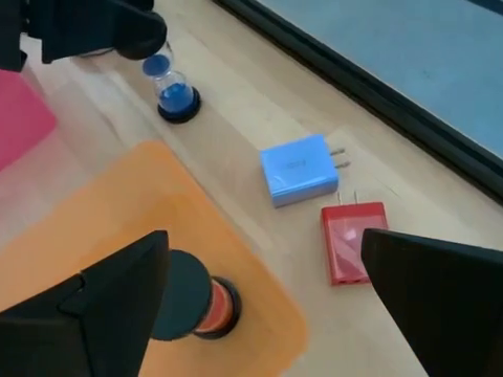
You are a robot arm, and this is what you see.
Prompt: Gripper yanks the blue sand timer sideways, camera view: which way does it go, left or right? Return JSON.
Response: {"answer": "right"}

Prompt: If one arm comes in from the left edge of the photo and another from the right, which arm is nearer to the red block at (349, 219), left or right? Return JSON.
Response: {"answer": "right"}

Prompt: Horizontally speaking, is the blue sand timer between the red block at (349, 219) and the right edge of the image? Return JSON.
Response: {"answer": "no"}

